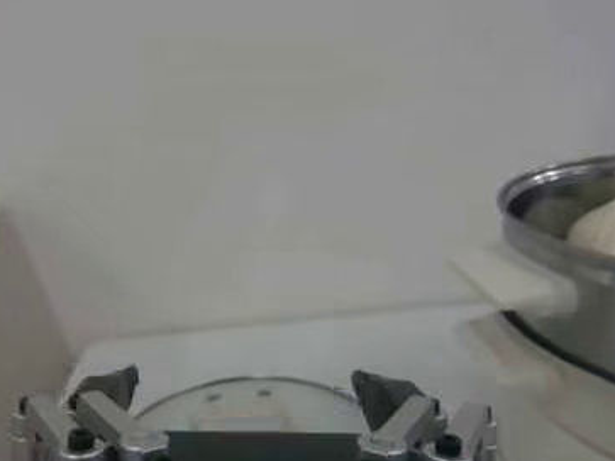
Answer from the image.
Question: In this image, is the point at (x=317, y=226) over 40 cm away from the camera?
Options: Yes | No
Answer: Yes

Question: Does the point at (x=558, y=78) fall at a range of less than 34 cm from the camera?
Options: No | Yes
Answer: No

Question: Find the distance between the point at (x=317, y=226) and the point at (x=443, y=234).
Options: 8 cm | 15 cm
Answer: 15 cm

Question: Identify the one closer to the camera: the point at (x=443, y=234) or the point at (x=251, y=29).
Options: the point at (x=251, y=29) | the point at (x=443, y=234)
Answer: the point at (x=251, y=29)

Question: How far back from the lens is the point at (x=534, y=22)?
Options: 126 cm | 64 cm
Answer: 64 cm

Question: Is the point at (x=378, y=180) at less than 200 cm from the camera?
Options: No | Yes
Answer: Yes

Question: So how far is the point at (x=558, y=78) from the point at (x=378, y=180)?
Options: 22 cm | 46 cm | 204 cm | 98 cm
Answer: 22 cm

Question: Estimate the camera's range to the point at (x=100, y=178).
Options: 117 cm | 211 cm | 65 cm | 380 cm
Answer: 65 cm

